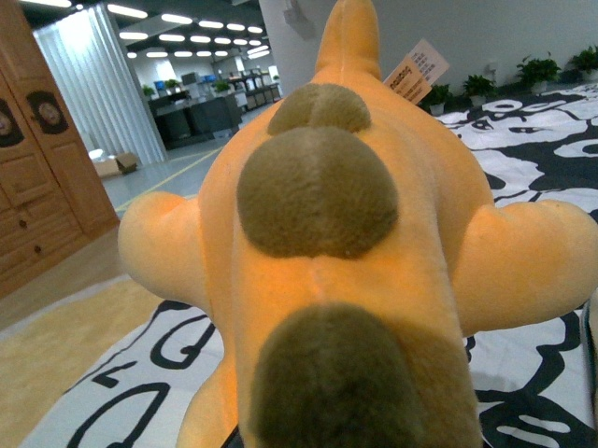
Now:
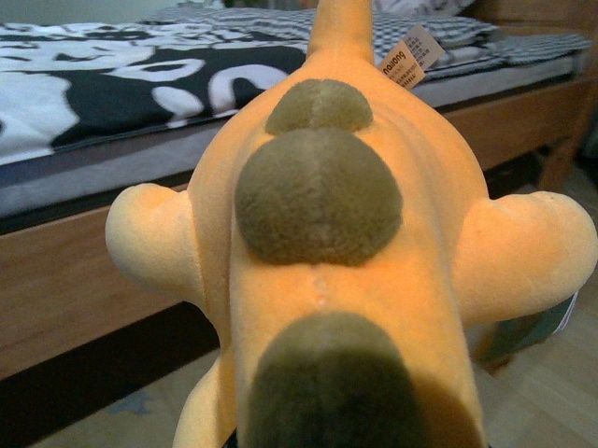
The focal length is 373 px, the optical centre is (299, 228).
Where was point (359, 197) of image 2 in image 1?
moved
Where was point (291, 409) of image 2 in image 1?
on the gripper
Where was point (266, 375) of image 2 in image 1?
on the gripper
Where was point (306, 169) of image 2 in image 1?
moved
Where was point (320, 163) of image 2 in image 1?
moved
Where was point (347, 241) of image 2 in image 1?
moved
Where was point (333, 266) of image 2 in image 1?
moved
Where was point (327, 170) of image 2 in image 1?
moved
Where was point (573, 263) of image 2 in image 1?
moved
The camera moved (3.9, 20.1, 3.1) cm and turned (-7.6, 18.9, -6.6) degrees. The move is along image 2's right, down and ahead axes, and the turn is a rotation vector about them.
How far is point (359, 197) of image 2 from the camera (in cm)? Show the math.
Same point in image 1: it moved, so can't triangulate
Estimated depth ≈ 6.1 cm
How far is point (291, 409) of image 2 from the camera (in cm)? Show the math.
Same point in image 1: it moves with the camera, so can't triangulate
Estimated depth ≈ 5.5 cm
